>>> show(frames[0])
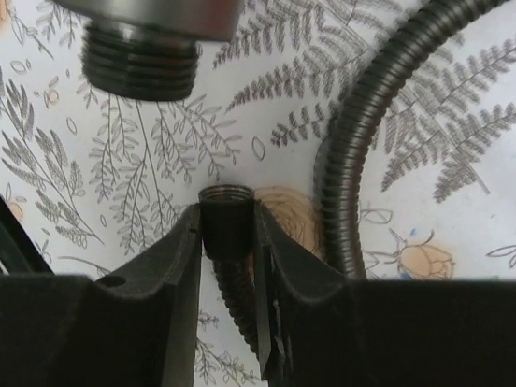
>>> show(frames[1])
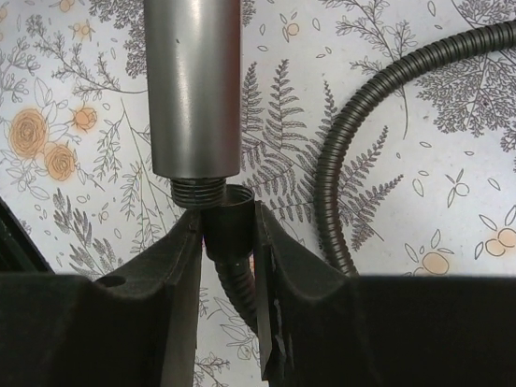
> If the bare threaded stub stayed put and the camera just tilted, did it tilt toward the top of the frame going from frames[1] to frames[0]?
no
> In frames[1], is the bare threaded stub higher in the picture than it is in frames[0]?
no
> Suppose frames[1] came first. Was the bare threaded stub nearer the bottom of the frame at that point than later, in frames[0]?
yes
